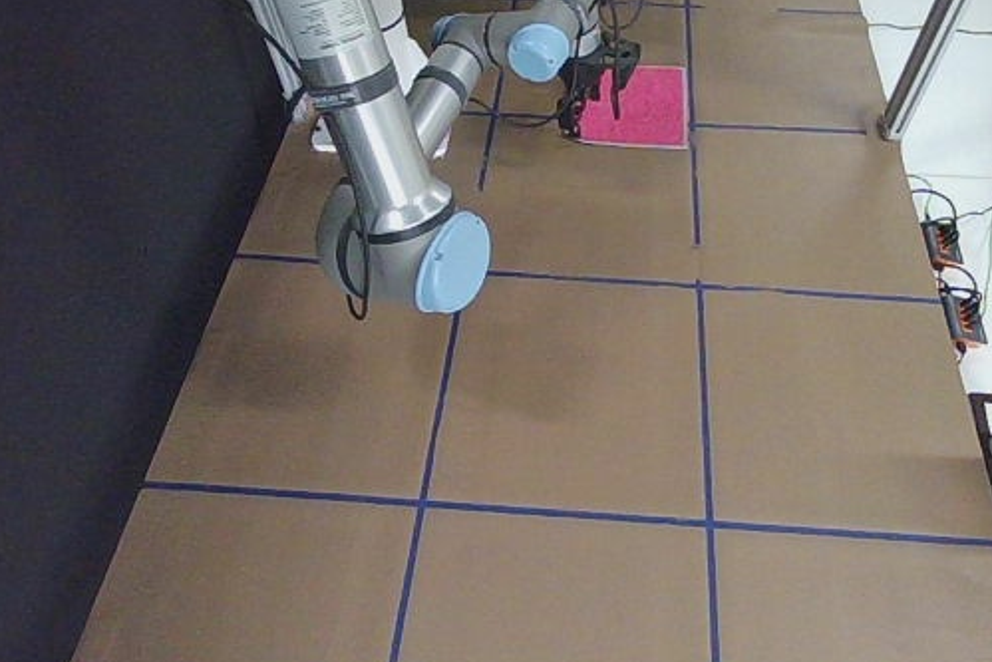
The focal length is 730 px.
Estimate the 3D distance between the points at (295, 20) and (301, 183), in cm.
74.9
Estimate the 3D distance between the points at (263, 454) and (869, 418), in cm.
89.6
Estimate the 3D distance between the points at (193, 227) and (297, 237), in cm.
18.8
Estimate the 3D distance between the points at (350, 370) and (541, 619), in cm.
47.3
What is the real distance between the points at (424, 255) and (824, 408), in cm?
66.8
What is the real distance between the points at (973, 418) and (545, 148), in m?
0.870
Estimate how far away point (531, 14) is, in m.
1.014
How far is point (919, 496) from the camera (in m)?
1.030
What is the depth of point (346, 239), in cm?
84.6
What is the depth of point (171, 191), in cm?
120.7
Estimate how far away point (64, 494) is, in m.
1.013
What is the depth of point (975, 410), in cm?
113.2
